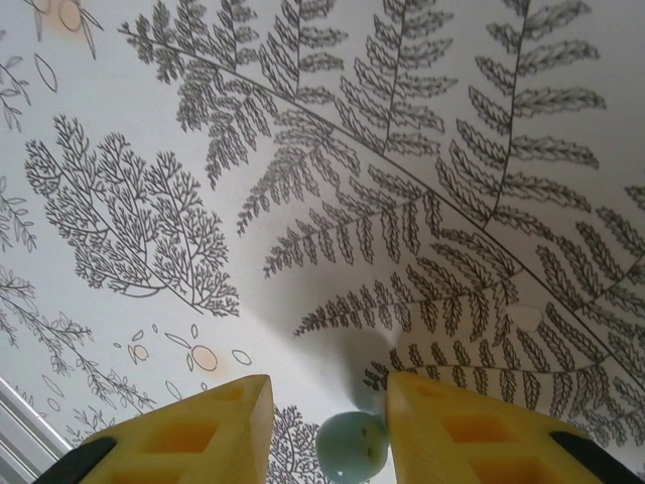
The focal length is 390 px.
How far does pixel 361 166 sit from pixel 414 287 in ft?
0.096

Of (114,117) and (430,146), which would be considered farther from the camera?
(114,117)

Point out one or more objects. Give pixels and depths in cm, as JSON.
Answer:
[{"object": "small teal earbud", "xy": [354, 448], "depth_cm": 9.0}]

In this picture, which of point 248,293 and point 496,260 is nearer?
point 496,260

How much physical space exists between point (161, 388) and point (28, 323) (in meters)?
0.060

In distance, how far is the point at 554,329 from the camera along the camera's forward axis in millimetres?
81

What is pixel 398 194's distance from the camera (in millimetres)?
81

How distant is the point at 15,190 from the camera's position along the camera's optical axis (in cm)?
12.0

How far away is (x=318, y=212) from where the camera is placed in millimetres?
89

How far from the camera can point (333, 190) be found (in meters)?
0.086

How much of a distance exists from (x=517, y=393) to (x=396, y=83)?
0.073 metres

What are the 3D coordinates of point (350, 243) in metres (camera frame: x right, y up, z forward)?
(0.006, 0.000, 0.089)

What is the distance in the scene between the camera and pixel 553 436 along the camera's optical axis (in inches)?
2.42

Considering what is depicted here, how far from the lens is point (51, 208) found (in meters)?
0.118

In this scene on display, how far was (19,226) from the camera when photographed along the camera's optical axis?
0.126 meters

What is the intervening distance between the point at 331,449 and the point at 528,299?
5.6 centimetres

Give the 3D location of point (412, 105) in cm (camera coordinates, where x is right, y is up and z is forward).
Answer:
(1.7, 2.6, 7.4)

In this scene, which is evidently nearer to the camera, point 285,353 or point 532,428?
point 532,428
